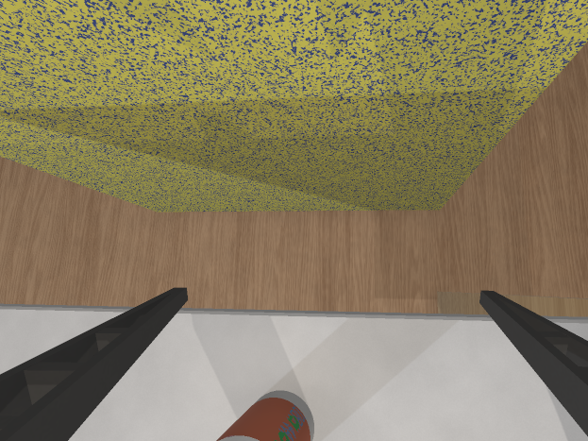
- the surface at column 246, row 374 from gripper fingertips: 15.2 cm
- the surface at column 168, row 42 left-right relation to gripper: left
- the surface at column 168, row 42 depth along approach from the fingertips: 31.9 cm
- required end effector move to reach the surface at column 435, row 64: right by 12.2 cm / up by 14.1 cm / forward by 34.5 cm
